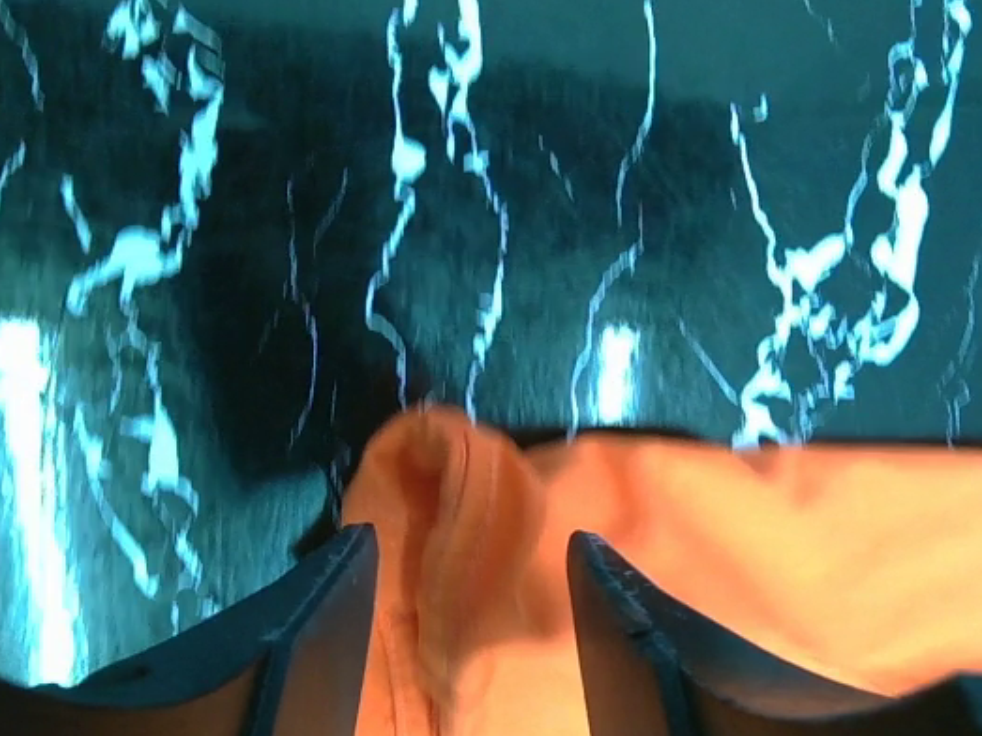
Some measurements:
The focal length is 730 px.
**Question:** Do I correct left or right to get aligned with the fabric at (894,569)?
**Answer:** Right

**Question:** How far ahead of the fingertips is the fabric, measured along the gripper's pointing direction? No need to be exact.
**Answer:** 4 centimeters

